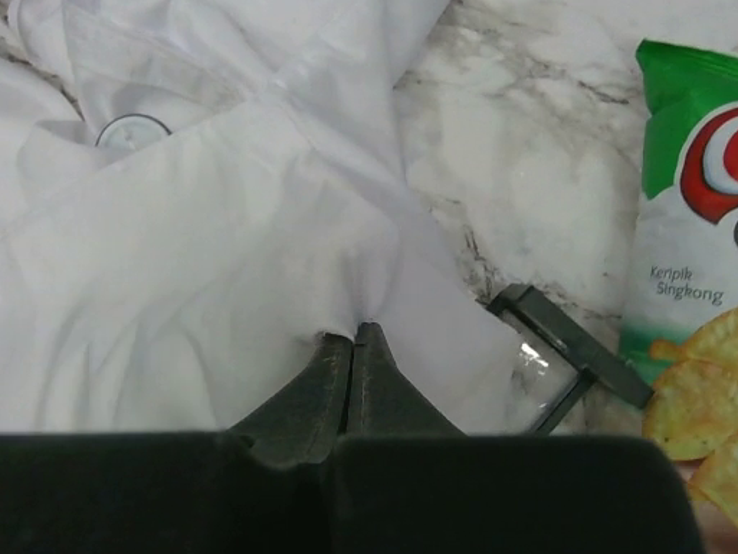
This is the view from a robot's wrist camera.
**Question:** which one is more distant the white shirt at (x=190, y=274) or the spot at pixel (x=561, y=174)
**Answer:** The spot at pixel (x=561, y=174).

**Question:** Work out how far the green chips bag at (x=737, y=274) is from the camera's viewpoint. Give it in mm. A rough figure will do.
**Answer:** ~233 mm.

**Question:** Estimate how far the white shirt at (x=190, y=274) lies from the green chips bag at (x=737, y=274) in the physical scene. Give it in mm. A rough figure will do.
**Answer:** ~238 mm.

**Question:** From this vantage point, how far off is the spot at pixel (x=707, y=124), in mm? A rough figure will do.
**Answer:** ~249 mm.

